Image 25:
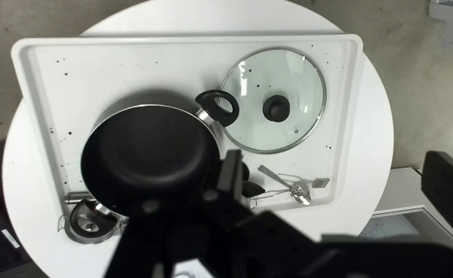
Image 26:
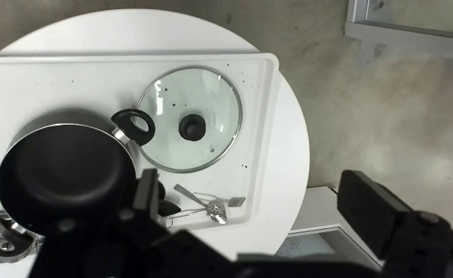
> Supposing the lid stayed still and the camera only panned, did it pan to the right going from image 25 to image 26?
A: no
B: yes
B
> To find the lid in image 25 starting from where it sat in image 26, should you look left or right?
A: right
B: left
A
